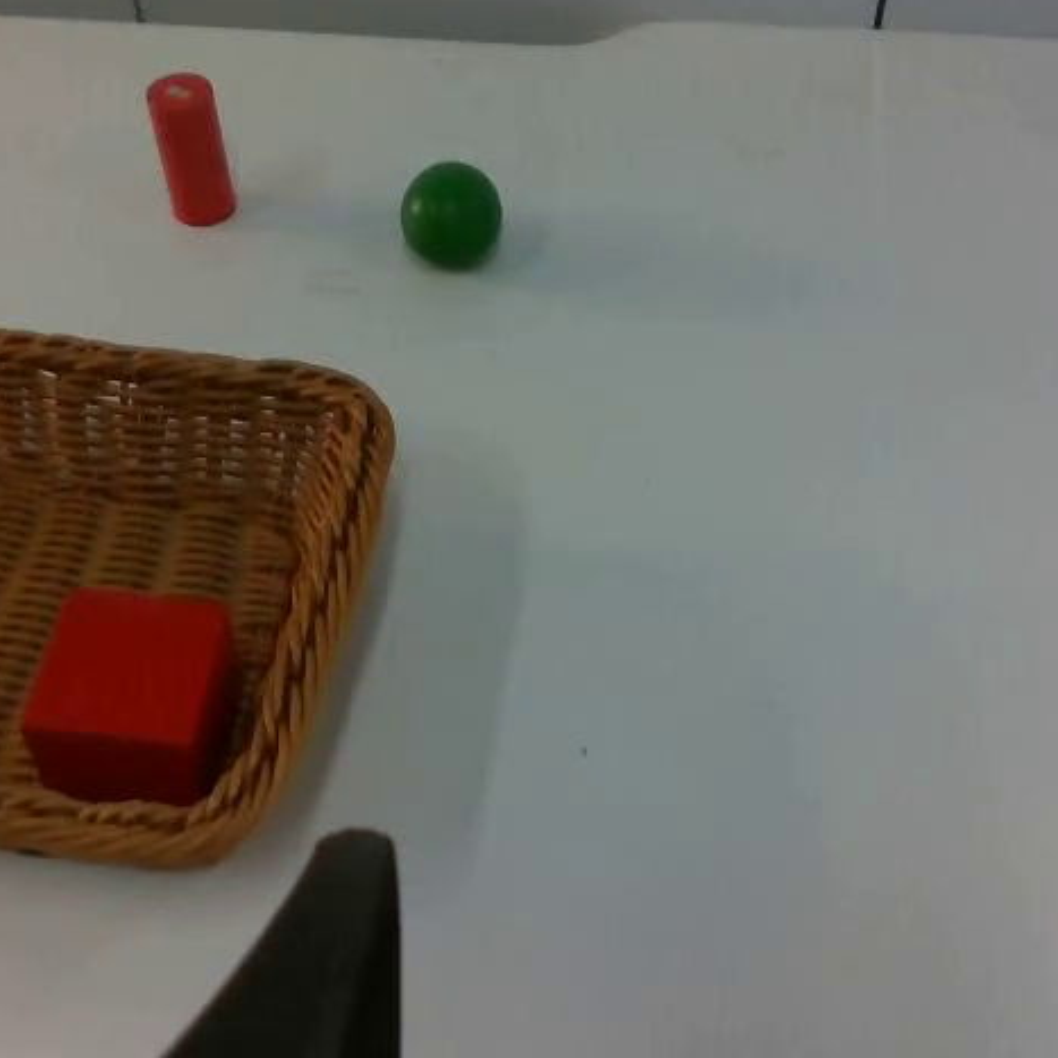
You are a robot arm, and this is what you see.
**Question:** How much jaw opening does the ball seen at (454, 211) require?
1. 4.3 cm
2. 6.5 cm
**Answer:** 1

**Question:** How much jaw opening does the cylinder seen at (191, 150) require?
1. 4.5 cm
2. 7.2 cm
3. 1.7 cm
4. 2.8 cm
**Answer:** 4

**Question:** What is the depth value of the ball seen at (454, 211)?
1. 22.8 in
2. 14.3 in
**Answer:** 1

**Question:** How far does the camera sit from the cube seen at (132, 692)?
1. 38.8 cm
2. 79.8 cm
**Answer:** 1

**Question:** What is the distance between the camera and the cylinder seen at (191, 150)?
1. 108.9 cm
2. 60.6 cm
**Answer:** 2

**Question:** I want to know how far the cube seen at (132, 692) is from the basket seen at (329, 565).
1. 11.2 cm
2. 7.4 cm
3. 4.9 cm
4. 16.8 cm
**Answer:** 2

